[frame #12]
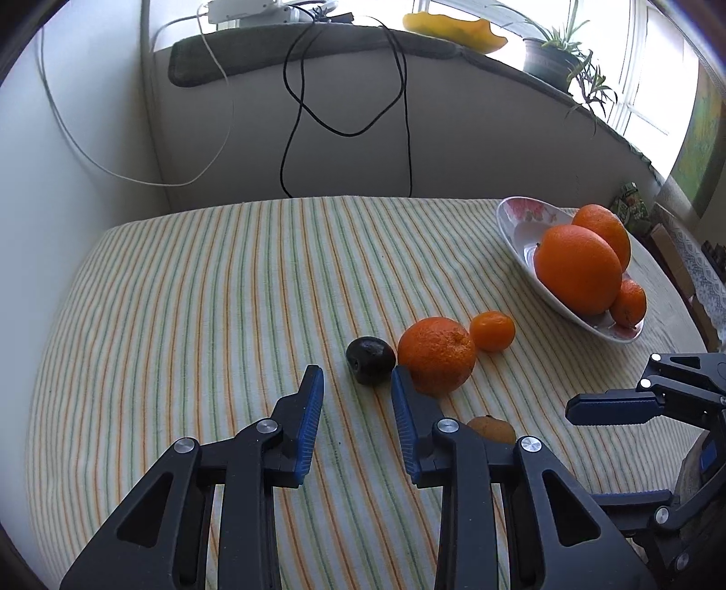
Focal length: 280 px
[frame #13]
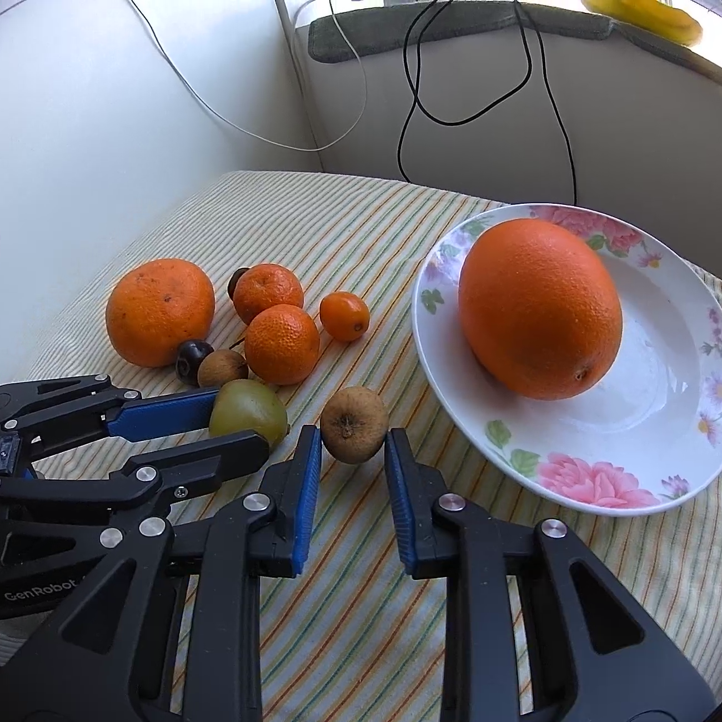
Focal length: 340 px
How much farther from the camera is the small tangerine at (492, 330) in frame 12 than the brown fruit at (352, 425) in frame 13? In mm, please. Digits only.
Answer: 32
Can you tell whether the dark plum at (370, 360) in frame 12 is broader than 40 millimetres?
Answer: no
